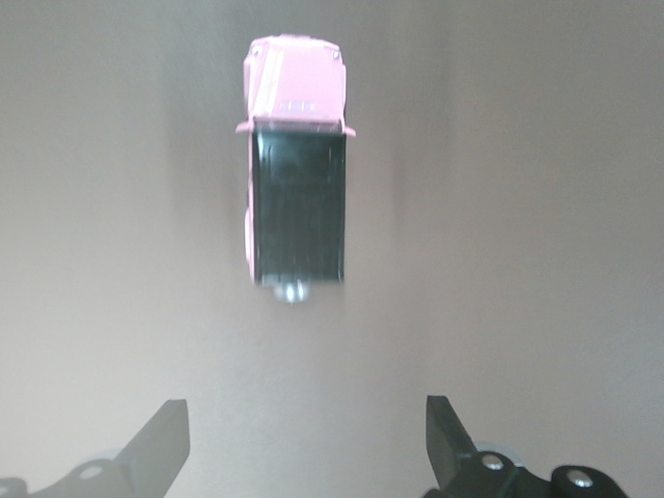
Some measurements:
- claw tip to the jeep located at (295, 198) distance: 8.8 centimeters
